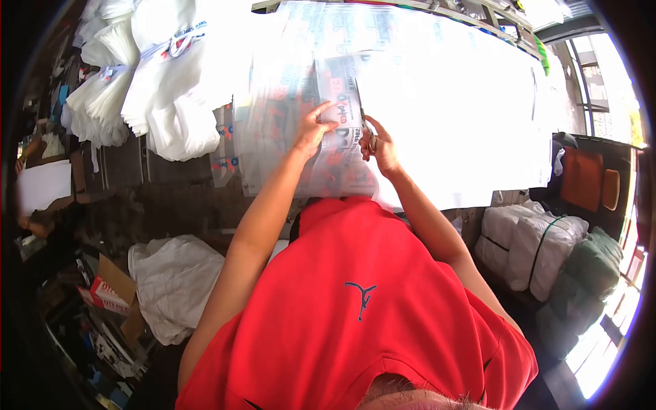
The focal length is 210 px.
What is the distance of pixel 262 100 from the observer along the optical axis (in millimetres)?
544

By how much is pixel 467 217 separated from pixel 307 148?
1524 mm

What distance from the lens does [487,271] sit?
1229 mm

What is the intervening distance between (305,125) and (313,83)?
0.175 meters

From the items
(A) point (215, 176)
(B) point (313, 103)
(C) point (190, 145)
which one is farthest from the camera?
(A) point (215, 176)

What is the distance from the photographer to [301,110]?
1.761ft

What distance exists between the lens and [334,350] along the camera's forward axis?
15.9cm

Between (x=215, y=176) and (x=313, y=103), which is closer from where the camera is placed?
(x=313, y=103)

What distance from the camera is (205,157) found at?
0.604 m

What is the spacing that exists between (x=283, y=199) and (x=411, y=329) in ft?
1.063

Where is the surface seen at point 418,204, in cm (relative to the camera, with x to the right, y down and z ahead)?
(18.2, 0.8, 40.5)

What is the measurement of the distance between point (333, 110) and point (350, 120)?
0.053 meters

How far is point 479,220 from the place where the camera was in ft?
4.483

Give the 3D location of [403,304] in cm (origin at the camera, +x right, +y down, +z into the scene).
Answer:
(8.3, 11.4, 20.3)

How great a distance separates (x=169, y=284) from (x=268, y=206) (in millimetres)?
990

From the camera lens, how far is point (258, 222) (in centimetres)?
36.5

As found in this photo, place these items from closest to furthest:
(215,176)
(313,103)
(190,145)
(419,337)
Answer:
(419,337), (190,145), (313,103), (215,176)

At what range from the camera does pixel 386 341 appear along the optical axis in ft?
0.537

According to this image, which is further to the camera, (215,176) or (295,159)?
(215,176)

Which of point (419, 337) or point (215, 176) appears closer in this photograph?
point (419, 337)

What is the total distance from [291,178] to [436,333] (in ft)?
1.225

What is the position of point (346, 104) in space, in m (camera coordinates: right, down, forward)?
(0.046, -0.247, 0.502)

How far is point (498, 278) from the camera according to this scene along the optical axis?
1.049 meters
